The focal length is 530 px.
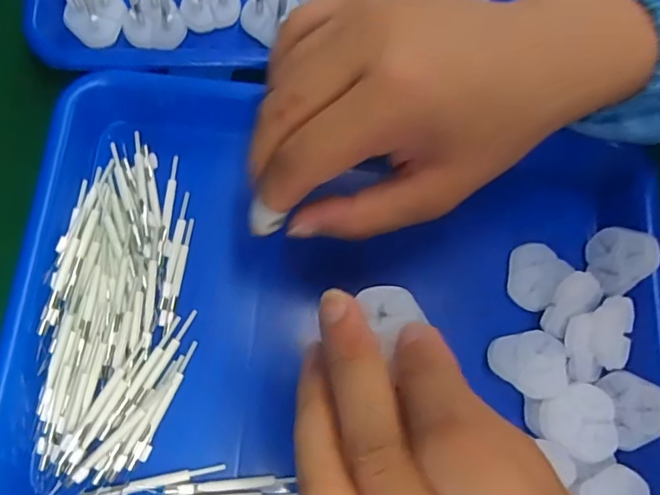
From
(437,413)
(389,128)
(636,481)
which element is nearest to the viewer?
(437,413)

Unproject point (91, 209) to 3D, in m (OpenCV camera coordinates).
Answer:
(-0.131, -0.021, 0.272)

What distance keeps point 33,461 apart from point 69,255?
4.13 inches

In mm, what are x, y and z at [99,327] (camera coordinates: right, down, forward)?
(-118, 41, 253)

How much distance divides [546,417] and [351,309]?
0.489 feet

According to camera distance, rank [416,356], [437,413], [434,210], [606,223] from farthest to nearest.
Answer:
[606,223] → [434,210] → [416,356] → [437,413]

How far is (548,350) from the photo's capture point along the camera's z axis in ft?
0.950

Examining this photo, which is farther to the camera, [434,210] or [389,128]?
[434,210]

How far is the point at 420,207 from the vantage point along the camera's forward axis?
0.768 feet

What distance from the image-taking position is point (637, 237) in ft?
1.001

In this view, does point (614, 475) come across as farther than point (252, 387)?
No

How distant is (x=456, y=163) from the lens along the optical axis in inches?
8.88

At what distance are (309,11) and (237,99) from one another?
0.075 m

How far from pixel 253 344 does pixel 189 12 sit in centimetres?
21.3

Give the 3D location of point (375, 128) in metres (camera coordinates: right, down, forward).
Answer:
(0.015, -0.043, 0.202)

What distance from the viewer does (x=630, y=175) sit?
13.76 inches

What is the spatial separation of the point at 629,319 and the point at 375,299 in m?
0.171

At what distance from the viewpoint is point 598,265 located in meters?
0.318

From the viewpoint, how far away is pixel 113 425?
24.3 centimetres

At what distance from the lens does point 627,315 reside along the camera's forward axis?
0.298 metres

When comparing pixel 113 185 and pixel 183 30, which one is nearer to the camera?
pixel 113 185

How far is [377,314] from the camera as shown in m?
0.195

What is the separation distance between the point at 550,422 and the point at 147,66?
0.937 ft
